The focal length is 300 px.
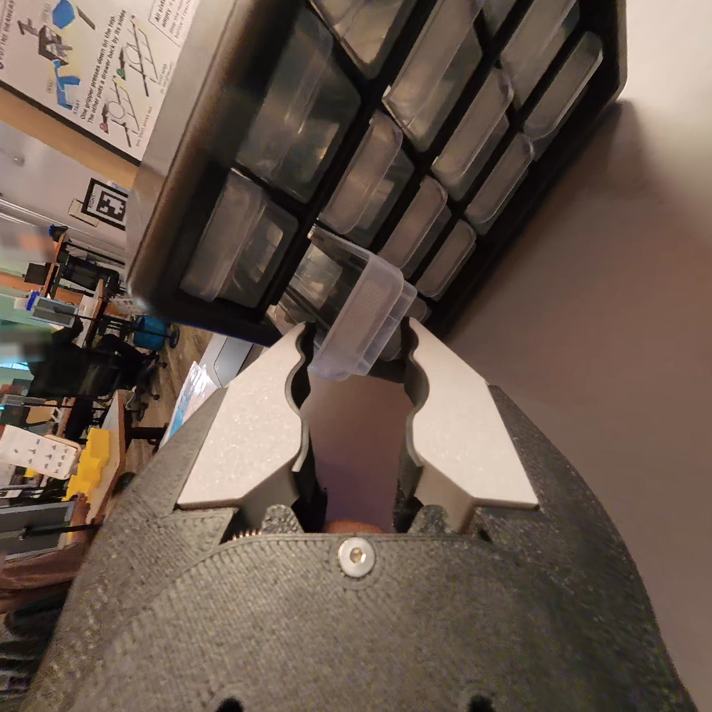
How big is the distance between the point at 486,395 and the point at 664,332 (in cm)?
16.0

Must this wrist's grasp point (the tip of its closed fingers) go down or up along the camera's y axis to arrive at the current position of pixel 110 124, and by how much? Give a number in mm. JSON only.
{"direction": "up", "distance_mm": 269}

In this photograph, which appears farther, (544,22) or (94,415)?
(94,415)

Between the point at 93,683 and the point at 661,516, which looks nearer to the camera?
the point at 93,683

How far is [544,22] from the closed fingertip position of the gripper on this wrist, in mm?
183

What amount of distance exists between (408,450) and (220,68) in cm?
13.7

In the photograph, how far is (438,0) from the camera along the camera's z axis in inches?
5.07

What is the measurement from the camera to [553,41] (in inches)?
6.76

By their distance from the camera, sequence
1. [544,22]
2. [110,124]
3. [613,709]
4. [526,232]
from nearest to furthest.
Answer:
[613,709]
[544,22]
[526,232]
[110,124]

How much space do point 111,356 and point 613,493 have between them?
4.299 m

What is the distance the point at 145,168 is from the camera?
17.5cm

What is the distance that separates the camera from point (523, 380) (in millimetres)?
213

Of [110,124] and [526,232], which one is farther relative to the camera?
[110,124]

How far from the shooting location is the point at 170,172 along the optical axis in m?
0.112

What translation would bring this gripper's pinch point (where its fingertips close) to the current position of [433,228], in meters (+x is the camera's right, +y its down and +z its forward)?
(0.052, -0.069, 0.048)

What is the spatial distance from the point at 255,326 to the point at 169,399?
378.3 cm

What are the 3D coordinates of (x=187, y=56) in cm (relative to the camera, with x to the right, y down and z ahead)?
(-9.0, -16.0, 16.0)

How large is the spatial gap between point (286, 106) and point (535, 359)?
20.6cm

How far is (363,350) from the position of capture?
0.432 ft

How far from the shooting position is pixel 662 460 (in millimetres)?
160

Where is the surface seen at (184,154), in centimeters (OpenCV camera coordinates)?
(-6.2, -7.2, 10.7)

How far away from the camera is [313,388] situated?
366mm

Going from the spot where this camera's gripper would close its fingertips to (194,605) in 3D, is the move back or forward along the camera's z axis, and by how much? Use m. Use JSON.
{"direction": "back", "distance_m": 0.107}

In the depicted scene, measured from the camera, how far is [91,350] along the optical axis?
3.194 meters

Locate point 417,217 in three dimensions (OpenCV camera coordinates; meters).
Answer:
(0.038, -0.084, 0.182)

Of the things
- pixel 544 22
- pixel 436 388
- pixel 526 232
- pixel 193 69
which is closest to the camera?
pixel 436 388

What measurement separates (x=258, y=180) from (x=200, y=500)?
12.1cm
